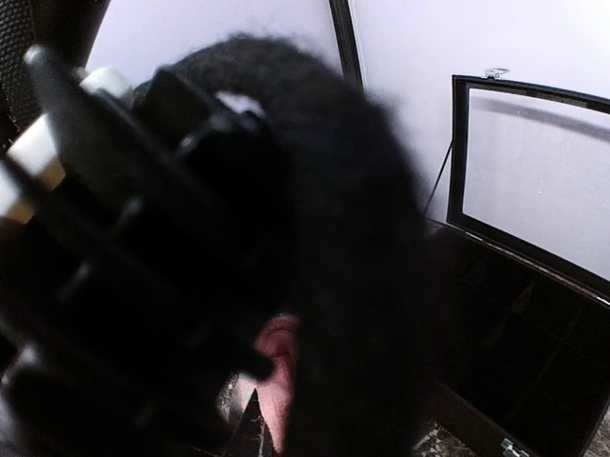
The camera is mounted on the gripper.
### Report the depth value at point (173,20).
43 cm

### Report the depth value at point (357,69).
66 cm

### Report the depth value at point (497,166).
50 cm

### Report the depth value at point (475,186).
56 cm

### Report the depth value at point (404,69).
57 cm

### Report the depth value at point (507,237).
42 cm

